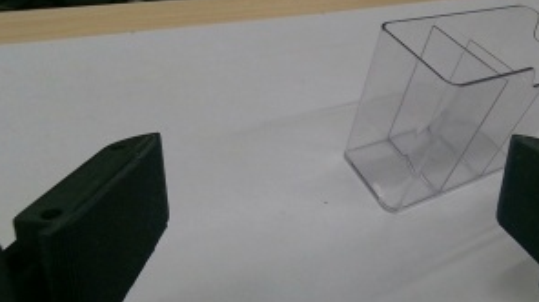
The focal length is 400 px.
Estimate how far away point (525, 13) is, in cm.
26.7
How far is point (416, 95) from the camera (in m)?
0.205
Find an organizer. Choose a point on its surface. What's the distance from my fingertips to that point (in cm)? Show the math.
Where the fingertips would meet: pixel (341, 175), depth ≈ 11.4 cm
Organizer: pixel (443, 120), depth ≈ 20.0 cm
Forward = object depth − fingertip depth = 20.0 − 11.4 = 8.6 cm
Right of the fingertips ≈ 5.9 cm
Down from the fingertips ≈ -2.2 cm
Straight-line distance = √(forward² + right² + down²) = √(8.6² + 5.9² + (-2.2)²) = 10.7 cm
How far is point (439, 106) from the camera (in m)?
0.193
